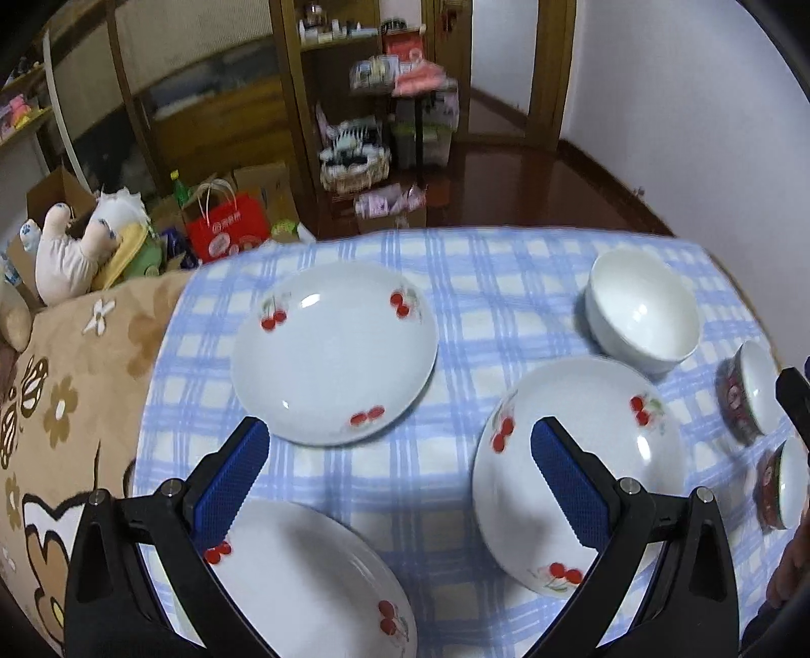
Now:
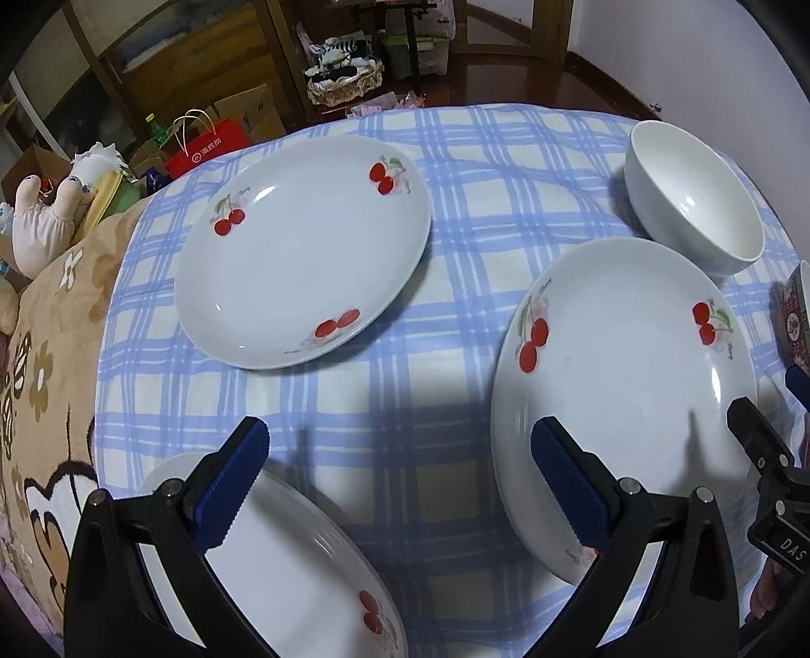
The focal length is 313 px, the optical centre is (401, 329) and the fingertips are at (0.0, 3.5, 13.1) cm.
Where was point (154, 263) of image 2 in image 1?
[201, 340]
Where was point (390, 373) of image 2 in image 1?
[404, 452]
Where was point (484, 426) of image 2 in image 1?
[468, 489]
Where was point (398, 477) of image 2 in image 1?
[409, 520]
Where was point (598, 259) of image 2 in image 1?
[554, 373]
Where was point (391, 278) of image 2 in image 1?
[407, 387]
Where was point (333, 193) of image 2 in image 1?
[361, 311]
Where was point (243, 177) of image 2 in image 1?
[286, 283]
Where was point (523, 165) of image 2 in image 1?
[507, 294]
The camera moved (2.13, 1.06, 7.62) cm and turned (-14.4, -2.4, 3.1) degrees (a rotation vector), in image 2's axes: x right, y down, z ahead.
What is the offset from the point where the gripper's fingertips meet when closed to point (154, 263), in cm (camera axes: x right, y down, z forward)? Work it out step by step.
Same point in image 1: (201, 340)
Lens distortion: too large to triangulate
Depth ≈ 21.1 cm
Right of the camera ≈ -22.2 cm
Down from the camera ≈ -6.0 cm
From the fingertips = (right, down, depth) - fingertips = (-22.2, -6.0, 21.1) - (0.0, 3.5, 13.1) = (-22.2, -9.5, 8.0) cm
Would closing now pinch that exact spot? no
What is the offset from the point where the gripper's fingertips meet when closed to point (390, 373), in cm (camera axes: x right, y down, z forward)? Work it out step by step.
Same point in image 1: (404, 452)
Lens distortion: small
Without the rotation = (404, 452) rotated by (14.4, 2.4, -3.1) degrees = (421, 367)
Shift in x = 421 - 390 = 31 px
Pixels from centre = 421 - 401 = 20 px
Depth = (focal length * move right - pixels from centre * move ahead) / shift = (313 * 2.13 - 20 * 7.62) / 31 = (666.69 - 152.4) / 31 = 514.29 / 31 = 16.6 cm
Right of the camera = (x - centre x) * depth / focal length = (390 - 401) * 16.6 / 313 = -0.6 cm
Down from the camera = (y - centre y) * depth / focal length = (373 - 329) * 16.6 / 313 = 2.3 cm
From the fingertips = (right, down, depth) - fingertips = (-0.6, 2.3, 16.6) - (0.0, 3.5, 13.1) = (-0.6, -1.2, 3.5) cm
Would closing now pinch that exact spot? no
